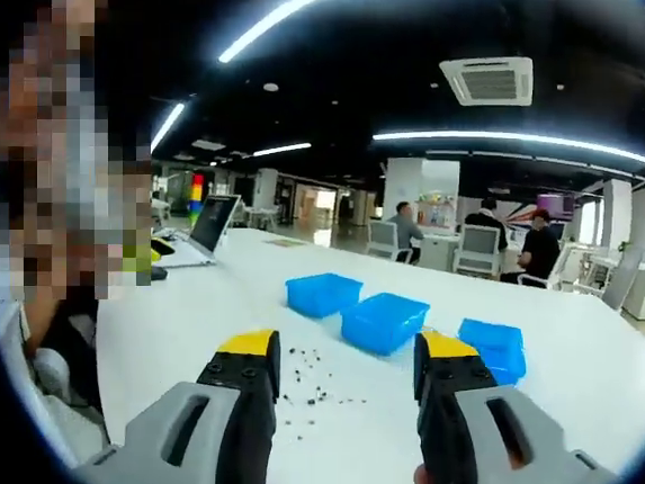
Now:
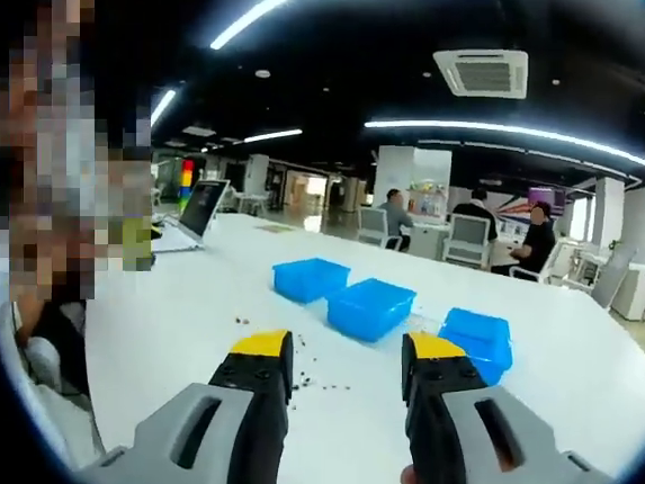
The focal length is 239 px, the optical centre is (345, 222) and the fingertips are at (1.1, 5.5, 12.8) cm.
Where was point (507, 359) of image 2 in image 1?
[520, 367]
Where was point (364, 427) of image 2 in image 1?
[379, 439]
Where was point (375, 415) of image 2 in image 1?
[389, 429]
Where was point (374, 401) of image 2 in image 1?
[388, 414]
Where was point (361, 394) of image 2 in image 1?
[376, 408]
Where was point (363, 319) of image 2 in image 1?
[376, 333]
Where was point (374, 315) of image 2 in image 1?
[387, 329]
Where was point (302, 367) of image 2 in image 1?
[317, 382]
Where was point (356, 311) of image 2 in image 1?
[370, 325]
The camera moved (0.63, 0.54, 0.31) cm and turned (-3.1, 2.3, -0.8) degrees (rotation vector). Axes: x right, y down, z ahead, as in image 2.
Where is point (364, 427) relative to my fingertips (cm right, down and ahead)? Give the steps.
Same point in image 1: (379, 439)
Lens distortion: too large to triangulate
Estimated depth: about 18.4 cm
Right of the camera: about 1.9 cm
Down from the camera: about 21.9 cm
Offset = (right, down, depth) - fingertips = (1.9, 21.9, 18.4) - (1.1, 5.5, 12.8) = (0.8, 16.4, 5.6) cm
Between the fingers? no
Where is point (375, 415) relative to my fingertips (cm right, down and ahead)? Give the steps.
Same point in image 1: (389, 429)
Lens distortion: too large to triangulate
Estimated depth: about 20.2 cm
Right of the camera: about 3.3 cm
Down from the camera: about 21.8 cm
Offset = (right, down, depth) - fingertips = (3.3, 21.8, 20.2) - (1.1, 5.5, 12.8) = (2.2, 16.3, 7.4) cm
Between the fingers? no
